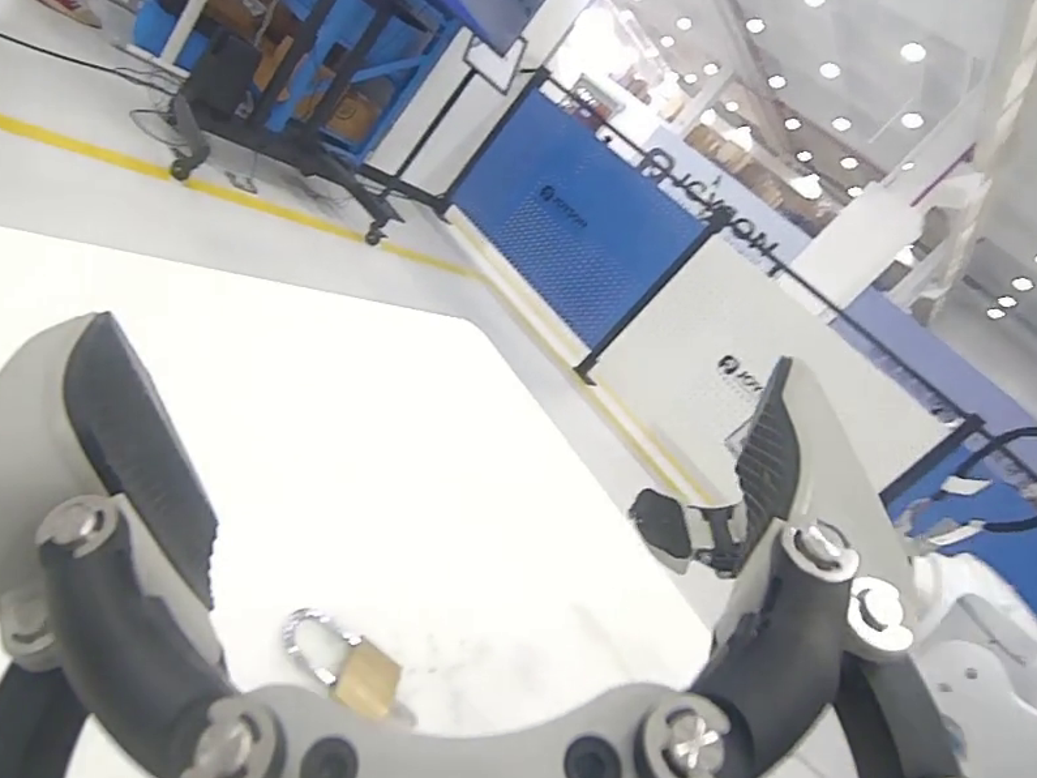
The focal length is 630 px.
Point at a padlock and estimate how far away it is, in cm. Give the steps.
Pixel: (365, 683)
Edges: (286, 620), (393, 700)
Apparent span = √((393 − 286)² + (700 − 620)²) = 134 px
Actual span ≈ 7.8 cm
Distance = focal length × actual span ÷ apparent span = 630 × 7.8 ÷ 134 = 36.7 cm
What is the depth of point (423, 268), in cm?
311.7
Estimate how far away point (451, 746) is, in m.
0.063
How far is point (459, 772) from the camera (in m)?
0.061
